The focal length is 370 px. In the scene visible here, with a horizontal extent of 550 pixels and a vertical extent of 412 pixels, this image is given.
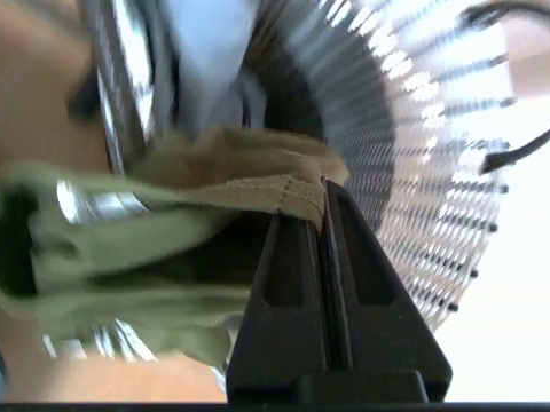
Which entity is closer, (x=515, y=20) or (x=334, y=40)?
(x=515, y=20)

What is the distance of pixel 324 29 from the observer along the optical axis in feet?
1.57

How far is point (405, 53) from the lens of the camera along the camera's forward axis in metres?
0.40

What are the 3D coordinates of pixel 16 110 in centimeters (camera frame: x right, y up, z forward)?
(-34.8, 12.9, 51.2)

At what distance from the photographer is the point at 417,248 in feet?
1.26

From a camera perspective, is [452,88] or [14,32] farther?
[14,32]

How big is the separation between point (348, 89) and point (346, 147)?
0.262 feet

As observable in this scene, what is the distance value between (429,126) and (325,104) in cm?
18.3

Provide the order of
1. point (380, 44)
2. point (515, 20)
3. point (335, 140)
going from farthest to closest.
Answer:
point (335, 140)
point (380, 44)
point (515, 20)

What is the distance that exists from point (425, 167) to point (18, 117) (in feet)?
1.74

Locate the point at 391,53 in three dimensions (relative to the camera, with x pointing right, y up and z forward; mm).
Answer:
(133, 173, 418)

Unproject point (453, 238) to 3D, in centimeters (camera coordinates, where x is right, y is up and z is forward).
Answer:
(17.4, -3.2, 35.6)

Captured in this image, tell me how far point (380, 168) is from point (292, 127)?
196 mm

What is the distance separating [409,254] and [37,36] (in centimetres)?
55.7

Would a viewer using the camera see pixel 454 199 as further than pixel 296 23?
No

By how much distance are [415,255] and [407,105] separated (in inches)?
6.82

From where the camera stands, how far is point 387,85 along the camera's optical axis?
441mm

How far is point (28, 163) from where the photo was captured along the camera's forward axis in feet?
1.73

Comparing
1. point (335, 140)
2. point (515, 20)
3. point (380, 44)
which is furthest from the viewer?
point (335, 140)

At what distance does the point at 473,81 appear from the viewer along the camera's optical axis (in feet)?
1.13

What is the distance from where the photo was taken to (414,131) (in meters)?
0.42

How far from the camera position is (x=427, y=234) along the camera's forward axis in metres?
0.38

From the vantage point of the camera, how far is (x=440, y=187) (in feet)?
1.27
